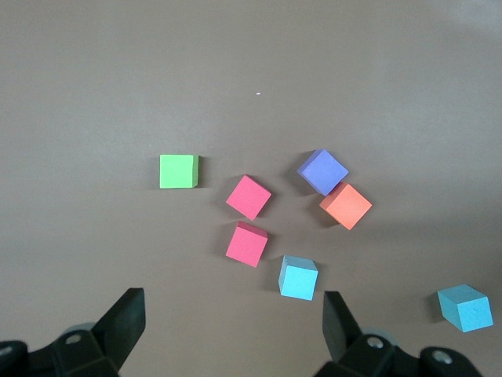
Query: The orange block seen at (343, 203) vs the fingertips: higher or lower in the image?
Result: higher
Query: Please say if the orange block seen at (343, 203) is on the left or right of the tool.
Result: right
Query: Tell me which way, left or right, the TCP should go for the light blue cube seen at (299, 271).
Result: right
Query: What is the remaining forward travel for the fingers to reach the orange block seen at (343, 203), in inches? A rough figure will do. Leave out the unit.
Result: 15
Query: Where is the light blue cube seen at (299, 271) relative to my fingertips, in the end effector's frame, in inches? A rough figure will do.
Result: right 4, then down 5, then forward 15
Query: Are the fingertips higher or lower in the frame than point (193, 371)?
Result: higher
